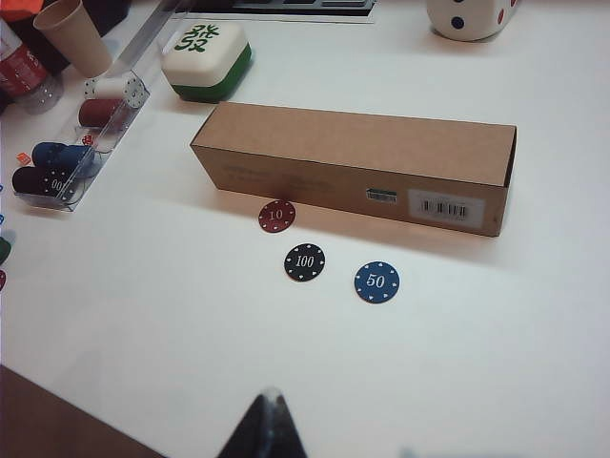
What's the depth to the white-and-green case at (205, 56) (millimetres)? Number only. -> 523
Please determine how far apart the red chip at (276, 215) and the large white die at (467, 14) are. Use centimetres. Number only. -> 31.0
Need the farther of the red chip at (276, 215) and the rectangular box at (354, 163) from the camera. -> red chip
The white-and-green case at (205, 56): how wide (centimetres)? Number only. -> 11.0
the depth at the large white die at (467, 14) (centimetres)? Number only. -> 48.5
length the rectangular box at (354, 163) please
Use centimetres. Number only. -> 29.0
